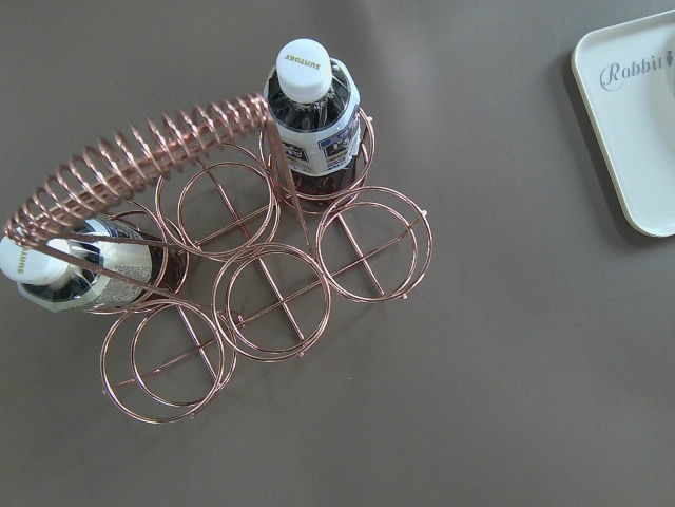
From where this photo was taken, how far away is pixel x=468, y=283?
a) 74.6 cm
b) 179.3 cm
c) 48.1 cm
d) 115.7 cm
c

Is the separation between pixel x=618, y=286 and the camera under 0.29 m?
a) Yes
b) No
b

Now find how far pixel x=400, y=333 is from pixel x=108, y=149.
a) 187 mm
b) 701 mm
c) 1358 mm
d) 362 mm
d

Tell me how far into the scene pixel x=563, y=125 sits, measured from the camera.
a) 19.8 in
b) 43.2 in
a

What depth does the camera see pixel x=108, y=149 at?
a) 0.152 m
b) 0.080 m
a

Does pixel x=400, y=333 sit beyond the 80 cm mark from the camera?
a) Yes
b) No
b

